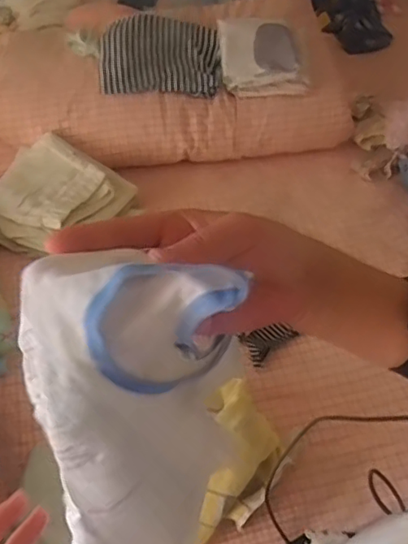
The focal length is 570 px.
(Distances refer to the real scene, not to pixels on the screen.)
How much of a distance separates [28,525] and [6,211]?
830mm

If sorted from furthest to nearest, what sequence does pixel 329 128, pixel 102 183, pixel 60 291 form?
pixel 329 128 > pixel 102 183 > pixel 60 291

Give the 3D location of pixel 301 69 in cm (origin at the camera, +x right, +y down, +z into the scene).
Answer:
(21.4, -44.3, 123.2)

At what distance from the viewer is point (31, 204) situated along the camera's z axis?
1124 millimetres

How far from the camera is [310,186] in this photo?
128.7 centimetres

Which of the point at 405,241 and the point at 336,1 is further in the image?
the point at 336,1

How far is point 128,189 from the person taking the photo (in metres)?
1.18

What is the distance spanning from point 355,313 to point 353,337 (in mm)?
15

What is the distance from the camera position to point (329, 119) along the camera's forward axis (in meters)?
1.29

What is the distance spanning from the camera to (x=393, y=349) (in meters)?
0.35

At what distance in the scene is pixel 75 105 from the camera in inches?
47.32

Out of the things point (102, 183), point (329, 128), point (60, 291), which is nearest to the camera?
point (60, 291)

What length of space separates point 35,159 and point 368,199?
0.72m

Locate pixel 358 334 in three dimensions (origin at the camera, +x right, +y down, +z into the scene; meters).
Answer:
(0.094, 0.038, 0.350)

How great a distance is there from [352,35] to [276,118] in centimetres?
62.7

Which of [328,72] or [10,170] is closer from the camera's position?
[10,170]

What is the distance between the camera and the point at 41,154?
119.4cm

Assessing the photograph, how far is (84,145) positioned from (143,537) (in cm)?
97.8

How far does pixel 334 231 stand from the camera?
118.4 centimetres

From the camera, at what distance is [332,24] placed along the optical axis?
1686 millimetres

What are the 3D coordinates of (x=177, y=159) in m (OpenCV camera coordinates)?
(-0.058, -0.247, 1.252)

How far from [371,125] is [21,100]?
0.81 meters

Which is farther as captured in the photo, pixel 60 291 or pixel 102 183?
pixel 102 183
